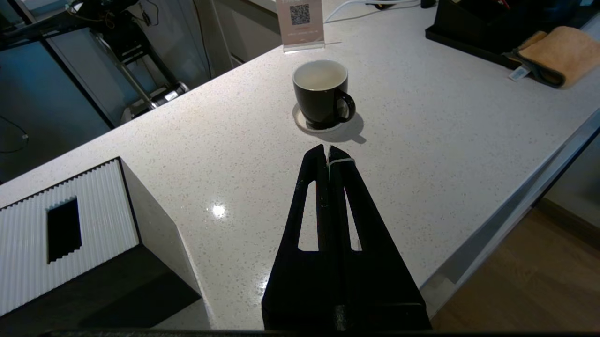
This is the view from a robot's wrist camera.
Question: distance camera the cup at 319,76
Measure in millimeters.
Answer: around 532 mm

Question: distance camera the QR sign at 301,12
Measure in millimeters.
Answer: around 675 mm

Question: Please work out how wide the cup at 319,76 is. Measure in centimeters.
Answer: around 8.2 cm

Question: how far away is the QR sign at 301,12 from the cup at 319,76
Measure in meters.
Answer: around 0.241 m

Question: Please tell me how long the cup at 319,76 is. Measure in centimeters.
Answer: around 11.7 cm

